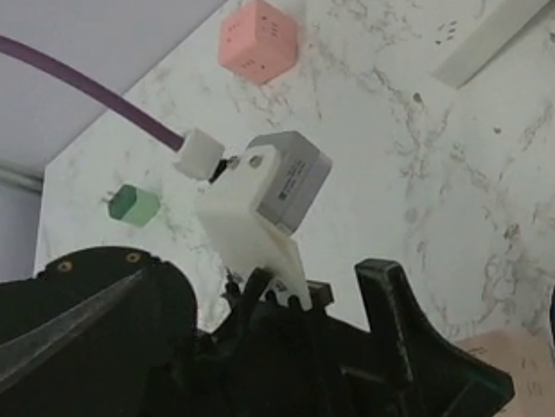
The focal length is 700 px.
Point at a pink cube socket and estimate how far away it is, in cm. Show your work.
Location: (261, 36)
Edges: (225, 22), (293, 65)
Span in the image = √((293 − 225)² + (65 − 22)²) = 80 px
Real span ≈ 8.7 cm
Depth = focal length × real span ÷ span in the image = 700 × 8.7 ÷ 80 = 76.1 cm
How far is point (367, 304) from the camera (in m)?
0.303
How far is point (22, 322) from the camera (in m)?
0.208
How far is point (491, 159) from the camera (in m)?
0.530
